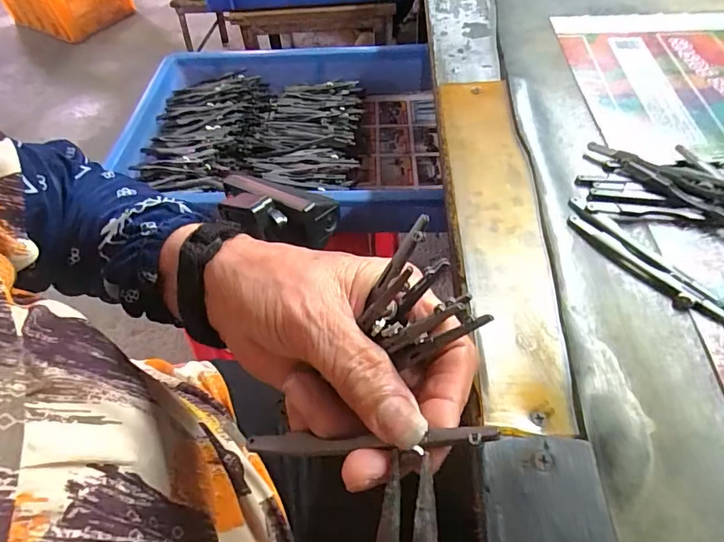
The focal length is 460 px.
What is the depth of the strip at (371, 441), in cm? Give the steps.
Edge pixels: (247, 446), (499, 438)
True span ≈ 9.0 cm
Span in pixels = sqrt((499 - 247)^2 + (446 - 438)^2) = 252 px
Depth = focal length * true span / span in pixels = 460 * 9.0 / 252 = 16.4 cm
